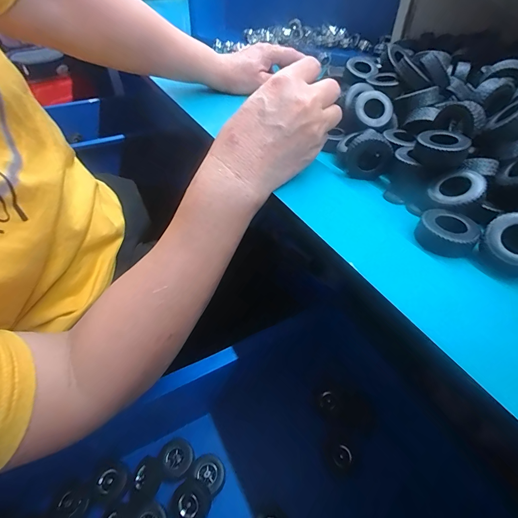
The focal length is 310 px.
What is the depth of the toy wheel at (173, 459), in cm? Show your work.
Opposite edges: (176, 437), (176, 481)
Actual size ≈ 4.8 cm
Apparent size = 481 - 437 = 44 px
Depth = focal length * actual size / apparent size = 310 * 4.8 / 44 = 33.8 cm
